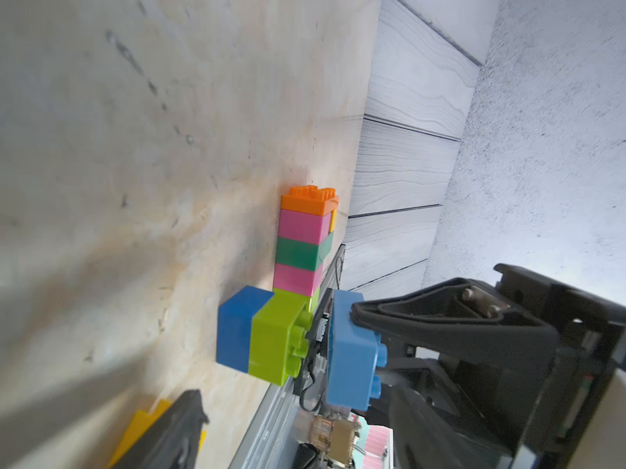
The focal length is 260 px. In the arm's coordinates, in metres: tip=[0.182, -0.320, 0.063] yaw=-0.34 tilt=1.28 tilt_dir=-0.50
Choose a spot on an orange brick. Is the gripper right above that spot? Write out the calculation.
Orange brick: at (313, 201)
Where the gripper would land: (179, 360)
Error right in the image ≈ 0.111 m
Error up in the image ≈ 0.018 m
Image right, in the arm's axes = (cos(yaw), sin(yaw)) = (cos(-0.34), sin(-0.34)) = (0.943, -0.333)
Image up, in the arm's axes = (-sin(yaw), cos(yaw)) = (0.333, 0.943)
Move = error right · image right + error up · image up = 0.111 · (0.943, -0.333) + 0.018 · (0.333, 0.943) = (0.111, -0.020) m
Goal = tip + move = (0.182, -0.320) + (0.111, -0.020) = (0.293, -0.340) m
Length of the move = √(0.111² + (-0.020)²) = 0.113 m
Lined up (within 0.02 m)? 0.113 ≥ 0.02, so no
